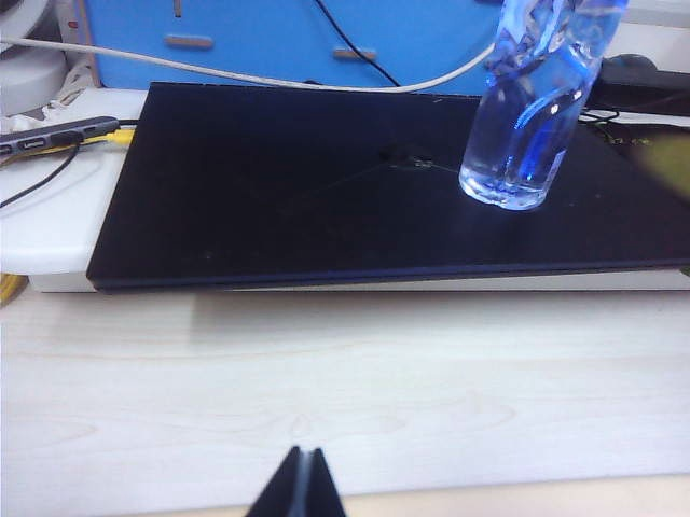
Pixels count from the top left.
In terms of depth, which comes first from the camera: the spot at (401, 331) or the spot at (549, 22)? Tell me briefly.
Closer: the spot at (549, 22)

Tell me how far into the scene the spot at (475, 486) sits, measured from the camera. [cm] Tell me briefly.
Looks like 23.8 centimeters.

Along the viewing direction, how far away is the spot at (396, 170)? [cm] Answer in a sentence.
The depth is 33.0 centimeters.

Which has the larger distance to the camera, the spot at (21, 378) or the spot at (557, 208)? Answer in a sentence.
The more distant is the spot at (557, 208).

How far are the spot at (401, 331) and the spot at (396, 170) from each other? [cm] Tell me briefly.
~10.7 centimeters

